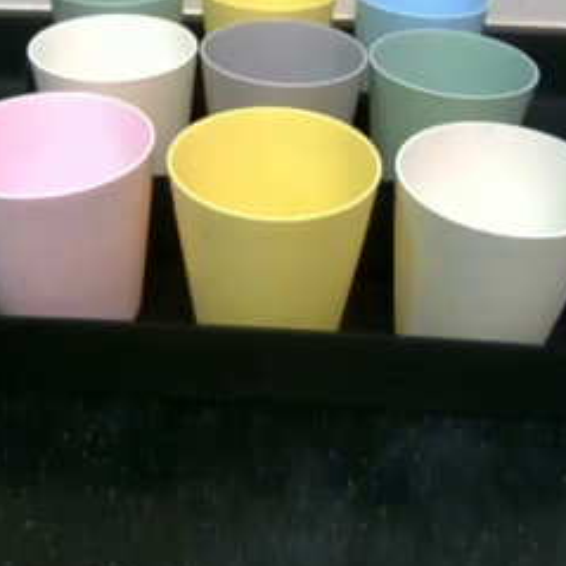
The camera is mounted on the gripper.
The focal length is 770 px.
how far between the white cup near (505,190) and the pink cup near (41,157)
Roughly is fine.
182 millimeters

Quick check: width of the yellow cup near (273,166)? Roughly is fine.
64 millimeters

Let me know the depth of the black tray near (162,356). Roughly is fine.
275 millimeters

